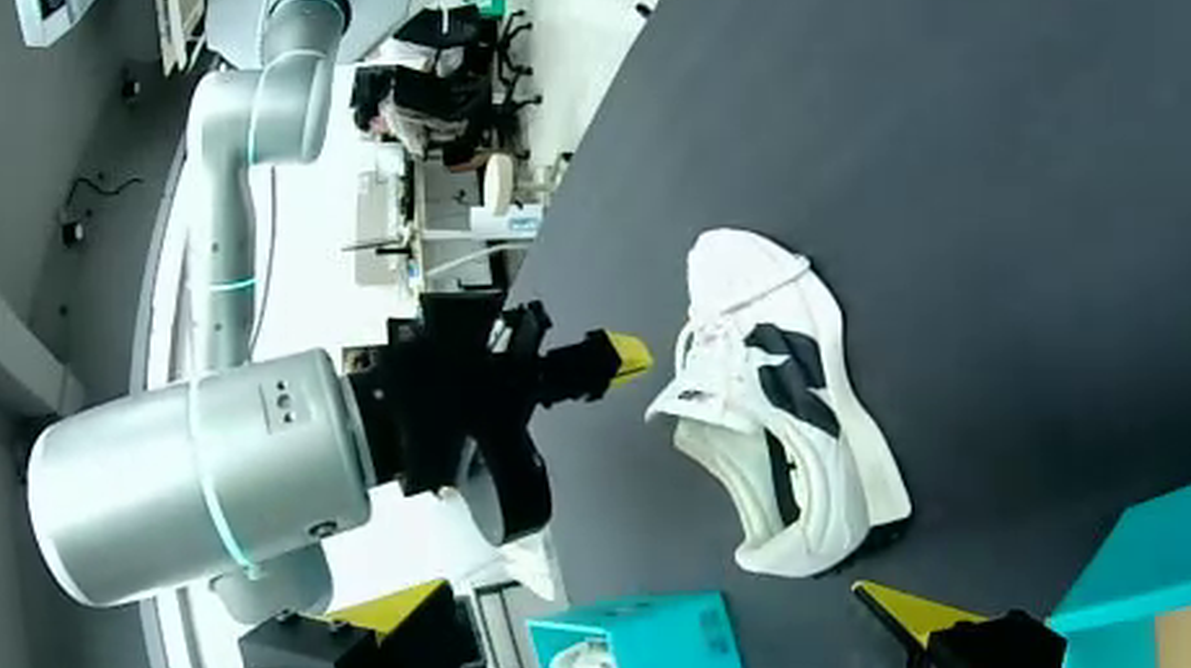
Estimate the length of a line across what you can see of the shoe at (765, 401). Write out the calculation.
Physical size ≈ 13.8 cm
Opposite edges: (685, 452), (843, 354)
Apparent size = sqrt((843 - 685)^2 + (452 - 354)^2) = 186 px
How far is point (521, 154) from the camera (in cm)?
342.5
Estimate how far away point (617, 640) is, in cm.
49.2
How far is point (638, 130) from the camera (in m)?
0.623
